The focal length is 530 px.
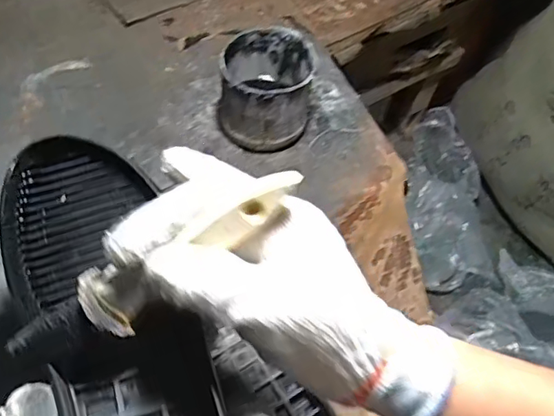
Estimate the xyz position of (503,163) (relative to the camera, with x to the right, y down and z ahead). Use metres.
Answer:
(0.440, -0.086, 1.050)

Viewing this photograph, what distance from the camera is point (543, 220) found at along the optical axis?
103.9 centimetres

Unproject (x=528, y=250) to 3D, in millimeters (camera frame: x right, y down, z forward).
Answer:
(542, 91, 1169)

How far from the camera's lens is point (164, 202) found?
0.243 m

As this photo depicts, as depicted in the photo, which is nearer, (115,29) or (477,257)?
(115,29)

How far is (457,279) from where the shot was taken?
42.16 inches

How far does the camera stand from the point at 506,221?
1192mm

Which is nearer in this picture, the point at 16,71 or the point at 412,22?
the point at 16,71

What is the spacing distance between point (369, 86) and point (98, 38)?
525mm

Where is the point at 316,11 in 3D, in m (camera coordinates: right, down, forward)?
(0.057, -0.284, 0.766)

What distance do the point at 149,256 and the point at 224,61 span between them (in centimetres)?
31.3

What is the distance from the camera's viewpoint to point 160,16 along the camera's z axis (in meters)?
0.669

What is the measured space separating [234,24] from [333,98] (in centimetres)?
17.9

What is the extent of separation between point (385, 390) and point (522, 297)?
3.092 ft

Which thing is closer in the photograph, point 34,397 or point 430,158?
point 34,397

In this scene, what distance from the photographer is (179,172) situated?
29.6cm

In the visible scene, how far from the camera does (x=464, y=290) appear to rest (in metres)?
1.100

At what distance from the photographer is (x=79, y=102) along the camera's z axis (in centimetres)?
56.9

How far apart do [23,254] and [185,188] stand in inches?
4.94

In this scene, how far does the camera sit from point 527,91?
938mm

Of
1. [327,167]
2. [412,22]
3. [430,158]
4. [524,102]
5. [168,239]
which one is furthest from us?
[430,158]

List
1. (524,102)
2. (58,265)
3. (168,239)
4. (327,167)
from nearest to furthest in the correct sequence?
(168,239)
(58,265)
(327,167)
(524,102)

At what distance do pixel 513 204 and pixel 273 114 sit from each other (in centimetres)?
75.9
